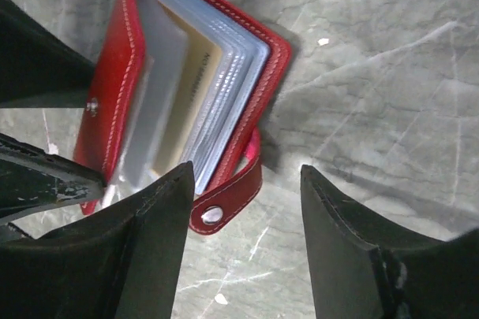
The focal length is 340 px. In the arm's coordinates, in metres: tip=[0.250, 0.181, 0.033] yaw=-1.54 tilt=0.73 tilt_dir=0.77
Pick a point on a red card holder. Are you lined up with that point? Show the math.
Red card holder: pixel (230, 193)
Going straight down, the gripper lands at: (250, 167)
Error right in the picture: about -0.003 m
Error up in the picture: about -0.008 m
Picture right, in the arm's axes = (cos(yaw), sin(yaw)) = (cos(-1.54), sin(-1.54)) = (0.031, -1.000)
Picture up, in the arm's axes = (-sin(yaw), cos(yaw)) = (1.000, 0.031)
Move = error right * picture right + error up * picture up = -0.003 * (0.031, -1.000) + (-0.008) * (1.000, 0.031) = (-0.008, 0.003) m
Goal = tip + move = (0.250, 0.181) + (-0.008, 0.003) = (0.242, 0.184) m
Distance to move = sqrt((-0.008)^2 + 0.003^2) = 0.009 m
Lined up (within 0.02 m)? 0.009 < 0.02, so yes
